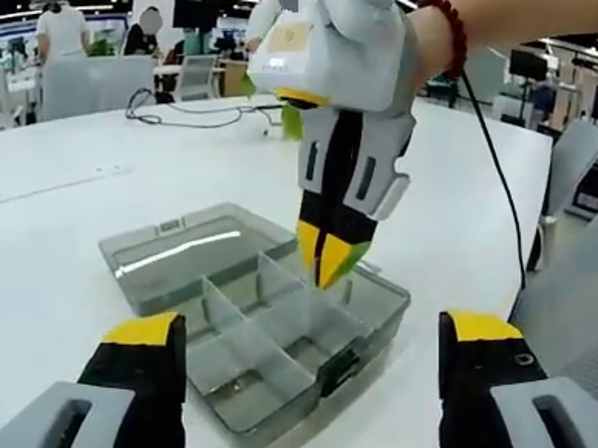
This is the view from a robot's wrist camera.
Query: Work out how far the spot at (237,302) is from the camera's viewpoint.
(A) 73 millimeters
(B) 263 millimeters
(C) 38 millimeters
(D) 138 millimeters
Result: B
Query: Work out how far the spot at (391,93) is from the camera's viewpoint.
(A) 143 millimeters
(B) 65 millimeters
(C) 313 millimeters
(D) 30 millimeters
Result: A
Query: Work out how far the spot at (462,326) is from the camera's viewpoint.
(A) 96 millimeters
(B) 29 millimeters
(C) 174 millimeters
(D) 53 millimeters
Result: A
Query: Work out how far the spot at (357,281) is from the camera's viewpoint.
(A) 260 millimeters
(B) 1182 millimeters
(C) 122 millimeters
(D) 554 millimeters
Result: A
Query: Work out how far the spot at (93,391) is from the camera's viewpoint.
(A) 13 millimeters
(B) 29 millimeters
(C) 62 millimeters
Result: C
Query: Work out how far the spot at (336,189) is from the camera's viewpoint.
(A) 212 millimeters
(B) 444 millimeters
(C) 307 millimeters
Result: A
